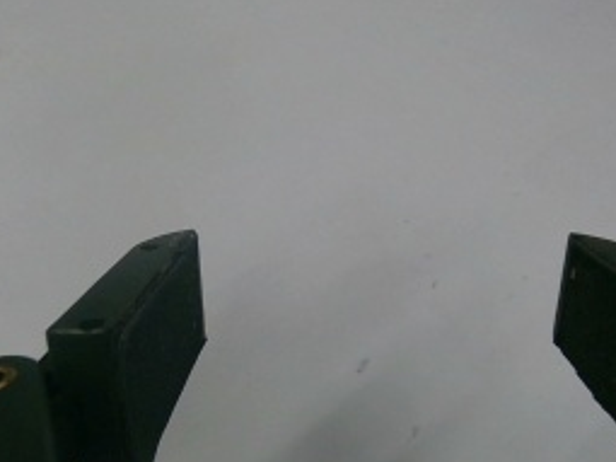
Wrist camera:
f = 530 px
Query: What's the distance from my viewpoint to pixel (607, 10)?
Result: Pixel (607, 10) sits about 10 inches away.
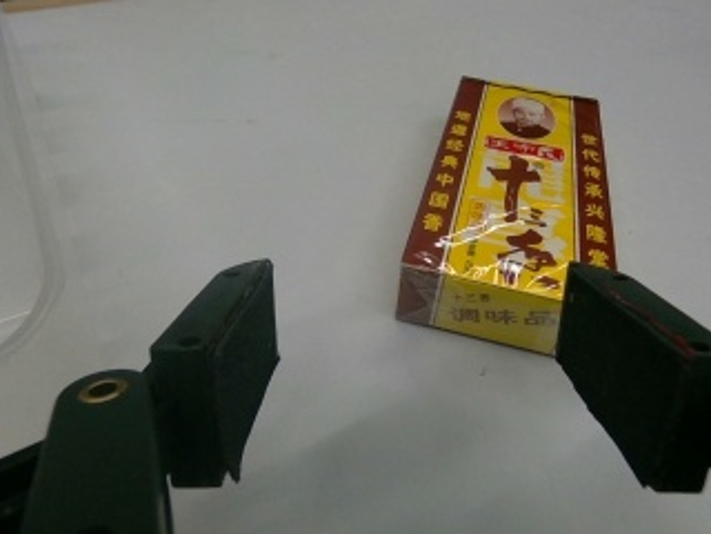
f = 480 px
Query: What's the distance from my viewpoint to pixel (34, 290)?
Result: Pixel (34, 290) sits about 6 inches away.
